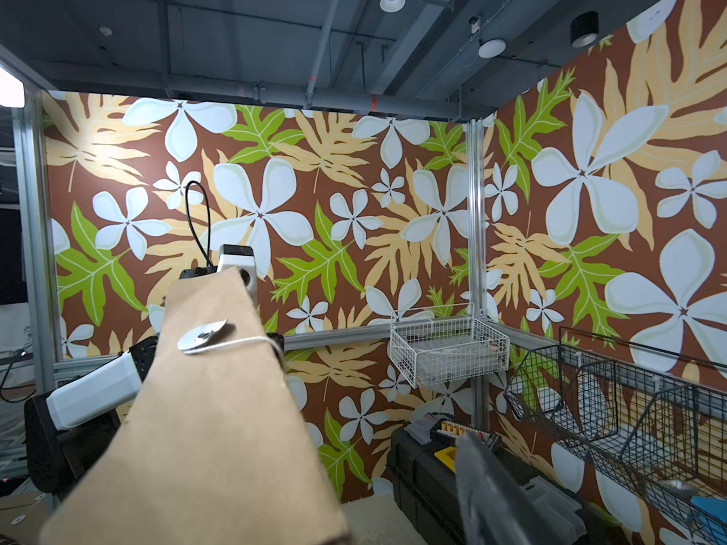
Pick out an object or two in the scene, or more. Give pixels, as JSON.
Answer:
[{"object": "string button", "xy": [203, 338]}]

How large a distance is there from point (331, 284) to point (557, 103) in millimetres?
615

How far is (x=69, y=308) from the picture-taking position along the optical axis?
2.091ft

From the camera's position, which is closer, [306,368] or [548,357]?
[548,357]

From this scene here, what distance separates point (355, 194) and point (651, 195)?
574 mm

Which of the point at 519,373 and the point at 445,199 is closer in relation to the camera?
the point at 519,373

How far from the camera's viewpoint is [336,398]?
0.830 metres

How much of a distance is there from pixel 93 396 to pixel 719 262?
0.864 meters

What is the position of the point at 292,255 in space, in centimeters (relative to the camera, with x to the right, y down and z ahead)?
(-17.6, -3.8, 76.9)

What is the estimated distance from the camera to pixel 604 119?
0.561 m

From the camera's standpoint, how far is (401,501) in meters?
0.760

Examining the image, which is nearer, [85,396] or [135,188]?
[85,396]

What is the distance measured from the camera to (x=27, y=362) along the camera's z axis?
70.8 centimetres

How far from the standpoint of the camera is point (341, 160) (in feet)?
2.597

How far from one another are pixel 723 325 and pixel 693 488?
207 millimetres

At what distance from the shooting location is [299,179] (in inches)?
30.03

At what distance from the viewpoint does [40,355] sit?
60.5 centimetres

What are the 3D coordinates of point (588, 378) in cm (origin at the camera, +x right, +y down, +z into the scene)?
(44.4, 19.6, 62.6)
